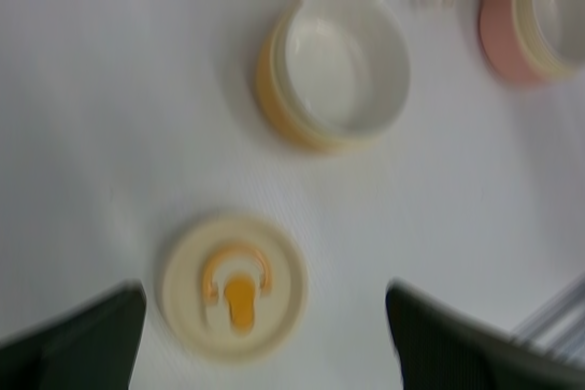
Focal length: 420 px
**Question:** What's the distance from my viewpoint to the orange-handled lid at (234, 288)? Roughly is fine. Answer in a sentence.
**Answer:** It's roughly 311 mm from the lens.

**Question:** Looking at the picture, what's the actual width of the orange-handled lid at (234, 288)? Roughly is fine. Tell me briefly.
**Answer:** Best guess: 113 mm.

